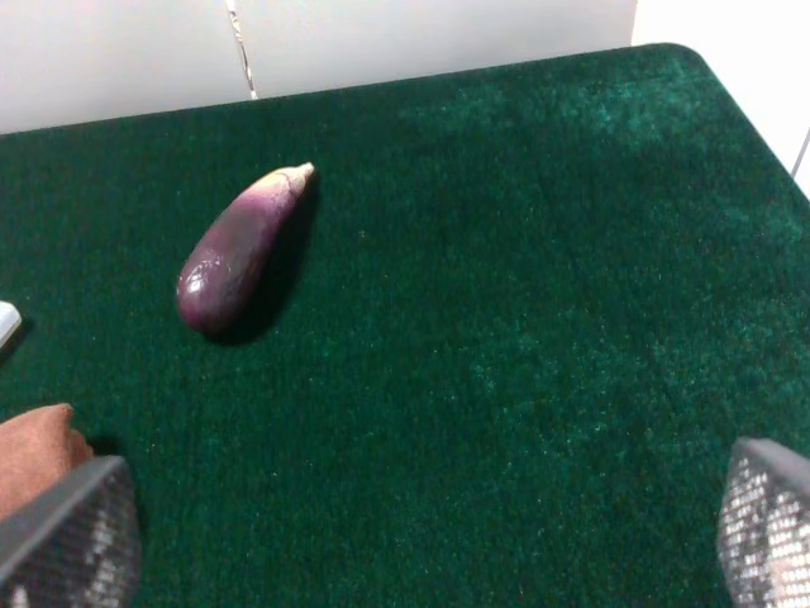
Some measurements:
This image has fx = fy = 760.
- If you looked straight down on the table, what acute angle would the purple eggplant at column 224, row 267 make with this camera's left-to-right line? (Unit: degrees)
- 71°
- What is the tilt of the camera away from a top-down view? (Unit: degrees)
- 42°
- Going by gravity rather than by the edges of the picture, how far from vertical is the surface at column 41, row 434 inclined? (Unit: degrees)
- 83°
